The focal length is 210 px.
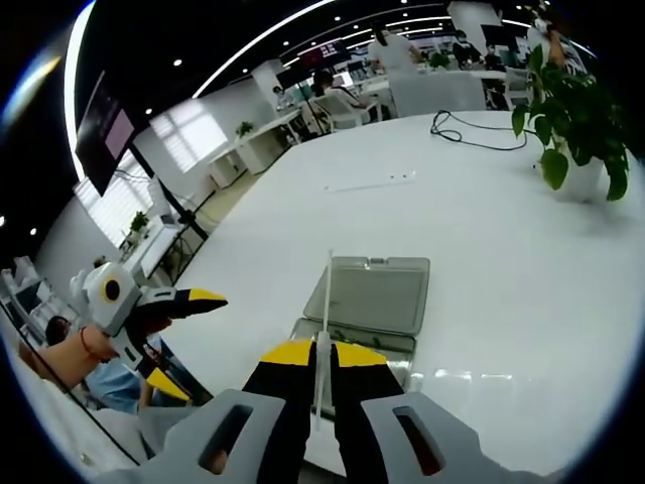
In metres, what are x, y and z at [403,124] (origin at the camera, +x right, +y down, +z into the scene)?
(0.349, -0.531, 0.768)

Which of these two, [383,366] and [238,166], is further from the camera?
[238,166]

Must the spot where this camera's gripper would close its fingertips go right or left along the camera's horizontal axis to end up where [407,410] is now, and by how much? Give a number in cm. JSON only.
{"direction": "right", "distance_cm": 2.2}

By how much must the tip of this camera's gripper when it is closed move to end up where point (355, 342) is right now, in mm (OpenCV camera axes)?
(40, 69, 145)

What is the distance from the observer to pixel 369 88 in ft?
7.191

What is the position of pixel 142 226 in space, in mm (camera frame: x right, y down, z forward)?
(-2592, -298, 2245)

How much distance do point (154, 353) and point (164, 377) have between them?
0.922 m

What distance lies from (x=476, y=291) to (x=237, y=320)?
427 mm

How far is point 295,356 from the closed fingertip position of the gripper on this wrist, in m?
0.046

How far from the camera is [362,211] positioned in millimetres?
464

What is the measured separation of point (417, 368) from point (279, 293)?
10.93 inches

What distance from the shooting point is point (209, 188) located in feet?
15.039

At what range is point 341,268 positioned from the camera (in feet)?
1.122

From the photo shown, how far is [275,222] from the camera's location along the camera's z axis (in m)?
0.599

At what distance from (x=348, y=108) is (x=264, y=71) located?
4.464 m

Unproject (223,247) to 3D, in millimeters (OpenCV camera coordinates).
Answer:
(-327, 1, 647)

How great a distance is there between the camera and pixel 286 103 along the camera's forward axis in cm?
356.7

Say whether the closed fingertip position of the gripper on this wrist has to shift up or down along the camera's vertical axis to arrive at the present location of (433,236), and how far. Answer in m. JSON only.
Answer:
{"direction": "up", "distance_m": 0.080}

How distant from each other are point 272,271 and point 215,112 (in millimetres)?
6114

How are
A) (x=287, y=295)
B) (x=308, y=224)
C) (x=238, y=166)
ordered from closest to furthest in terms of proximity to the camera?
1. (x=287, y=295)
2. (x=308, y=224)
3. (x=238, y=166)

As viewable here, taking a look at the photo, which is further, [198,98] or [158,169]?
[198,98]

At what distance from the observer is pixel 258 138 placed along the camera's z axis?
3520mm

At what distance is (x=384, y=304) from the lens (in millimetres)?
267

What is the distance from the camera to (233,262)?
1.811ft

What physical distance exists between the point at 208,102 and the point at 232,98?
2.629ft

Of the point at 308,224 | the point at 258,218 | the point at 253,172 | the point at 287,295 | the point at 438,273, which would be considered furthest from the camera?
the point at 253,172

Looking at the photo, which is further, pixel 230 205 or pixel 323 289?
pixel 230 205
